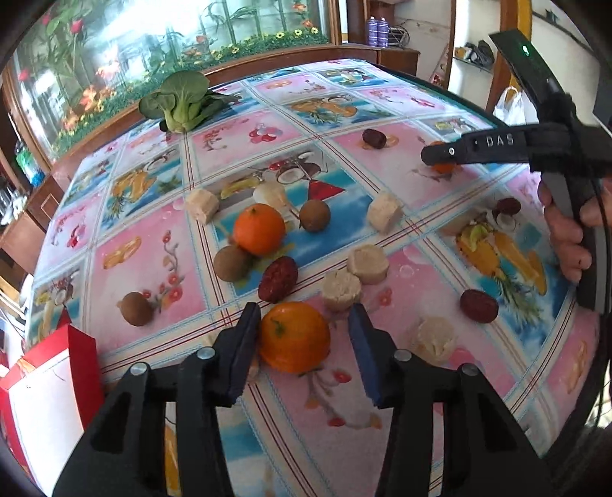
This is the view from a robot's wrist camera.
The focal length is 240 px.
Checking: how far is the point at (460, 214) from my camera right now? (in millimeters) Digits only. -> 163
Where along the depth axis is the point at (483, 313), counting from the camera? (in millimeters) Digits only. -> 104
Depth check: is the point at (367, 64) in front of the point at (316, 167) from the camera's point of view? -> no
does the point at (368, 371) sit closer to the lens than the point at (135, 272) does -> yes
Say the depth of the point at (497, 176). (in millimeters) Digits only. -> 191
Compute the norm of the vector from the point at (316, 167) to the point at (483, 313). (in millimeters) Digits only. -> 179
